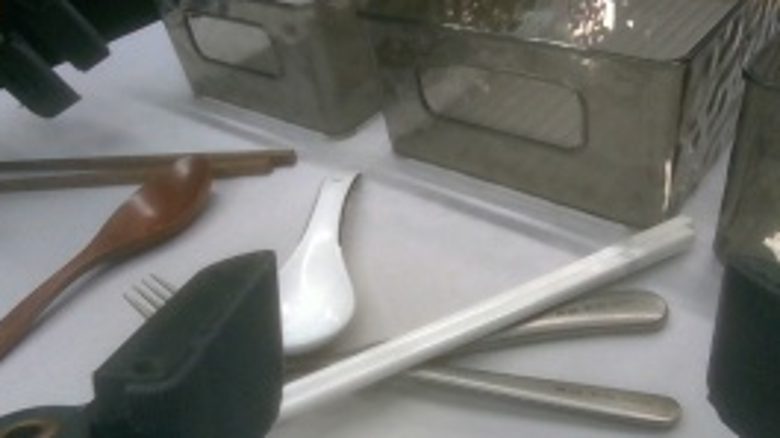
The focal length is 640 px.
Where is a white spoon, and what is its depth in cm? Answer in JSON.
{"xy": [316, 283], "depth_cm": 25.1}
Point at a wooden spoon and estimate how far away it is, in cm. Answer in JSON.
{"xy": [160, 210], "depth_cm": 30.3}
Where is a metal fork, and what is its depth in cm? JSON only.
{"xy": [619, 313], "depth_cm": 22.9}
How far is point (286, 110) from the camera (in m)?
0.37
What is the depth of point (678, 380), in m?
0.21
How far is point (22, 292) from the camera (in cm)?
29.4
